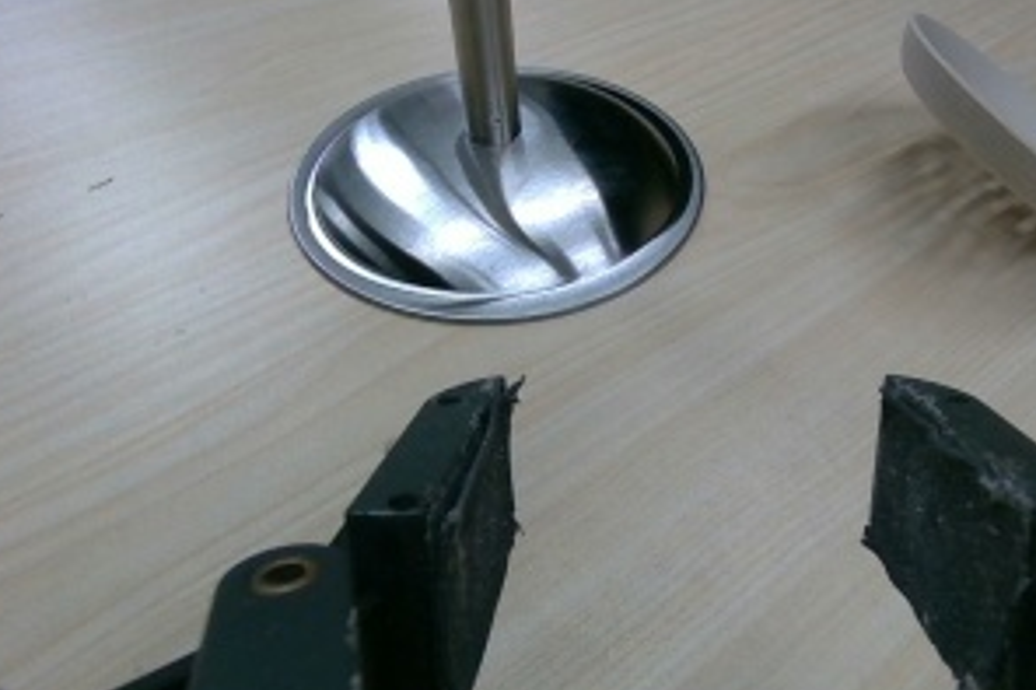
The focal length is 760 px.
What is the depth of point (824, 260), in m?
0.252
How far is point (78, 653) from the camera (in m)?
0.160
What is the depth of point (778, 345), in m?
0.227
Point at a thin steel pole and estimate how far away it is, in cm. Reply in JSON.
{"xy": [481, 89], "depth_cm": 24.1}
